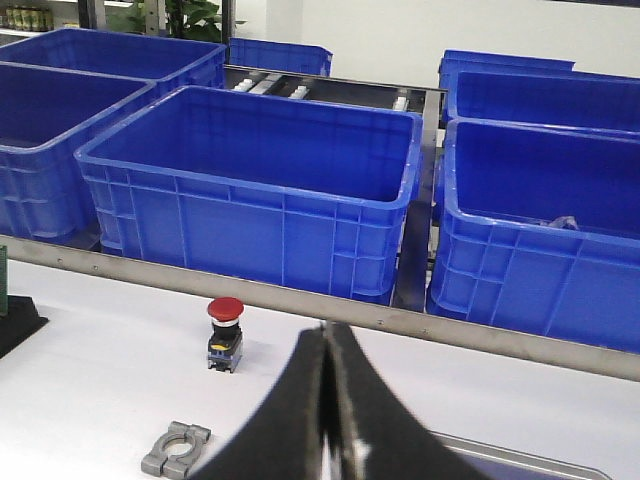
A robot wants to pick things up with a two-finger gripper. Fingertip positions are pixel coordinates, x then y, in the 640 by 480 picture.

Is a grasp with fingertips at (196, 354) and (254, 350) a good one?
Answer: No

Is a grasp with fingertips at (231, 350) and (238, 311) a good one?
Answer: Yes

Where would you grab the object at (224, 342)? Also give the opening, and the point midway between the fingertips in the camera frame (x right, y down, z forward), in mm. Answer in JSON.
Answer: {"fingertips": [[198, 332], [252, 329]], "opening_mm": 57, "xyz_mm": [-98, 110, 530]}

